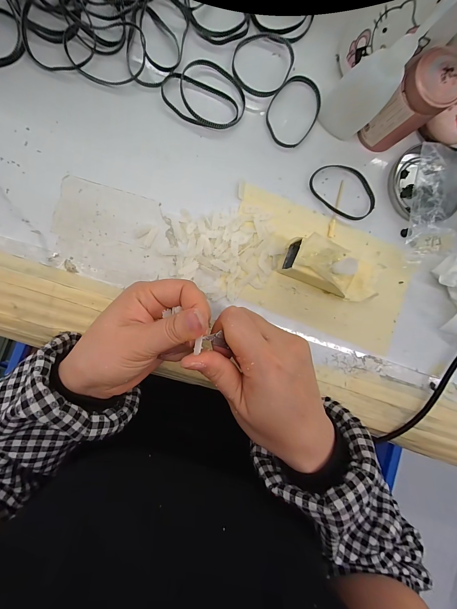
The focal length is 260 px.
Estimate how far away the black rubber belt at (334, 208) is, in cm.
25.8
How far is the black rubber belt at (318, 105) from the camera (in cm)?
25.0
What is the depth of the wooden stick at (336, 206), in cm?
25.9
